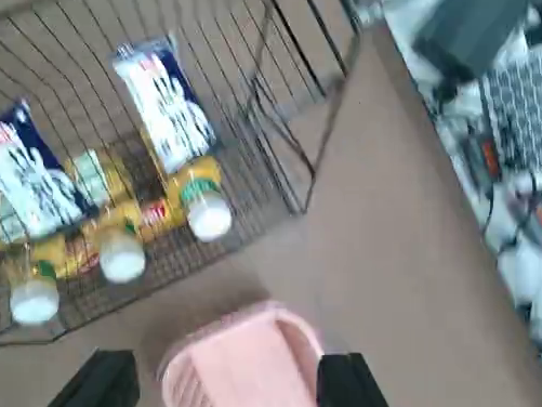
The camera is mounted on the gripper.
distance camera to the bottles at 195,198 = 39.6 centimetres
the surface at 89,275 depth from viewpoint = 62.0 centimetres
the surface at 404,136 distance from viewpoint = 70.1 centimetres
